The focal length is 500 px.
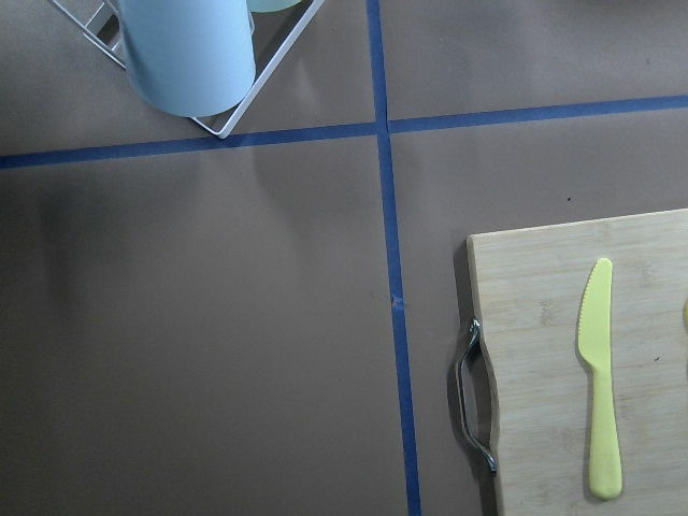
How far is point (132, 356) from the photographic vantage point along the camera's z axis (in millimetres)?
379

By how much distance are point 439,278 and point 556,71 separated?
0.18 meters

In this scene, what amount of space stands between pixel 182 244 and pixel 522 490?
12.17 inches

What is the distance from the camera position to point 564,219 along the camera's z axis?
37.6 cm

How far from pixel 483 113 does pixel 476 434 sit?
0.794 feet

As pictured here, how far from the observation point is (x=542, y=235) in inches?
14.23

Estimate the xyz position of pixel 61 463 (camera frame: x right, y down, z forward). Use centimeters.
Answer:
(-21.4, 15.4, 37.7)

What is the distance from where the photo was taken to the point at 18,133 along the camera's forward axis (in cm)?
38.3

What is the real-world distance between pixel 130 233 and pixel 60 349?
0.10 meters

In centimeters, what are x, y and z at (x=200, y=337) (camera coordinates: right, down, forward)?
(-10.9, 5.8, 37.9)

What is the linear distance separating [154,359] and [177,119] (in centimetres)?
18.3

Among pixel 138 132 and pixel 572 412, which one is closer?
pixel 572 412

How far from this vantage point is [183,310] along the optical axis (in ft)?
1.24

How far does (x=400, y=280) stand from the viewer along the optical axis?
0.38 m

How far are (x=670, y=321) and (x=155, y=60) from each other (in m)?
0.38

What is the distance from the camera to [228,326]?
37.8cm

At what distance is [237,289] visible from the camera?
37.9 cm

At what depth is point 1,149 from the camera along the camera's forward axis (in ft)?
1.26

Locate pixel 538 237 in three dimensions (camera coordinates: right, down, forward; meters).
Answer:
(0.140, -0.017, 0.362)
